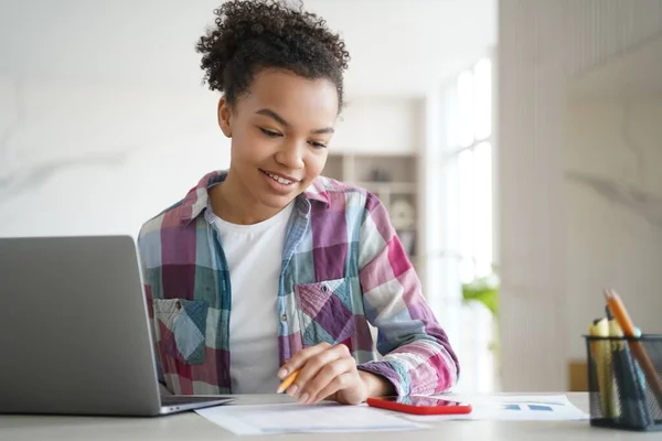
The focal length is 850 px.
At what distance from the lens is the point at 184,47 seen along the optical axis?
7.11 meters

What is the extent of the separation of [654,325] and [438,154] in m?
6.42

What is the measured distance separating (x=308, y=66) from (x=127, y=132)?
7.24 m

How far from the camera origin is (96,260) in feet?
3.10

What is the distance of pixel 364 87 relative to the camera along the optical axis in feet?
27.5

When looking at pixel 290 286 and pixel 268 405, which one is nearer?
pixel 268 405

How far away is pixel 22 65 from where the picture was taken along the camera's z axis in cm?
773

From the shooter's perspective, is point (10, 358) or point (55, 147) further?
point (55, 147)

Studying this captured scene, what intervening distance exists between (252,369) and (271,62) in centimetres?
56

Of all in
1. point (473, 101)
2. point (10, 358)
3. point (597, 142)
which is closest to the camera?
point (10, 358)

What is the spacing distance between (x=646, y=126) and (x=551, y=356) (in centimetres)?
88

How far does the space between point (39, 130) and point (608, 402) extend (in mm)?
7967

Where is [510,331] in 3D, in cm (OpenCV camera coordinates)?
(67, 42, 317)

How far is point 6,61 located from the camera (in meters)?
7.58

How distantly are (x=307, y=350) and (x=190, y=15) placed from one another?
5465 mm

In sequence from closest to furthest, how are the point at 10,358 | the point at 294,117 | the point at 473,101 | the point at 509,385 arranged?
the point at 10,358 → the point at 294,117 → the point at 509,385 → the point at 473,101

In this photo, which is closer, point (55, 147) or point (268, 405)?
point (268, 405)

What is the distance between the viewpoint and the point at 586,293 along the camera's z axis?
8.75ft

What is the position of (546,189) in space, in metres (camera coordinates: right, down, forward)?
(0.74, -0.11, 2.90)

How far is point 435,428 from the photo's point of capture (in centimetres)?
96

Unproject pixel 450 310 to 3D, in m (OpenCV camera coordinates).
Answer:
(1.19, 0.89, 8.43)

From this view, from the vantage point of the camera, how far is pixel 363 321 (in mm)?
1607

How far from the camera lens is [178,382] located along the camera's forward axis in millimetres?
1653
